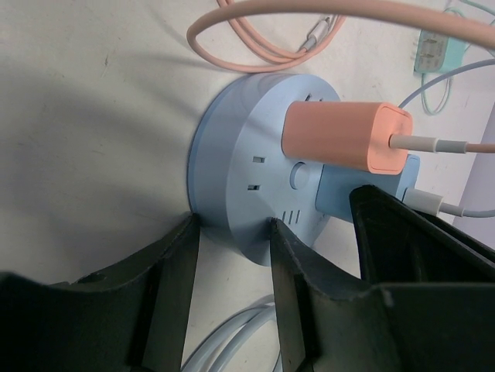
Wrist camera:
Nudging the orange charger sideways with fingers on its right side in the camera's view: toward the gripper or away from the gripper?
toward the gripper

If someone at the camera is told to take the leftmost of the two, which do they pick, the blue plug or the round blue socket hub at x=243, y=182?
the round blue socket hub

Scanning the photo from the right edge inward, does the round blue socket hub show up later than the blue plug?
yes

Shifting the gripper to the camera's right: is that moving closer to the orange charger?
yes

